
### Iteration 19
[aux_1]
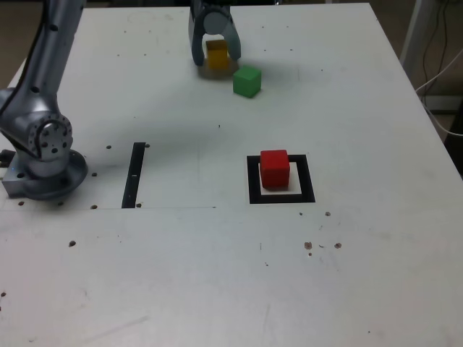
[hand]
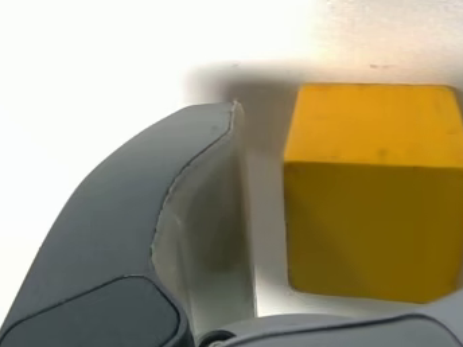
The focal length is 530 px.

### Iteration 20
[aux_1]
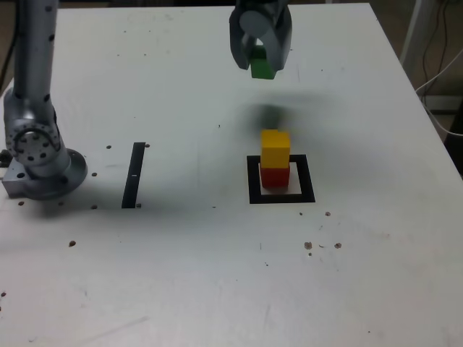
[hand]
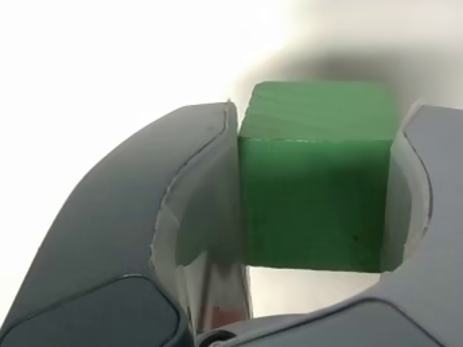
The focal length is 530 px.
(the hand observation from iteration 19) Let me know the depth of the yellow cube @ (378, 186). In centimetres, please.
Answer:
It's roughly 11.0 cm from the lens.
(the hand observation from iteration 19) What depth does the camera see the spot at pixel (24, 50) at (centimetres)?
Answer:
I'd say 15.7 cm.
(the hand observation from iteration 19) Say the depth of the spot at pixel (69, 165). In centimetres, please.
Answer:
Somewhere near 17.9 cm.
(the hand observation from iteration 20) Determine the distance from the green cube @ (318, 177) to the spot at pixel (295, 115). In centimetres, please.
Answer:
About 1.9 cm, straight-line.
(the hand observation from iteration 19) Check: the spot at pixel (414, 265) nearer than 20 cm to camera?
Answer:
Yes.
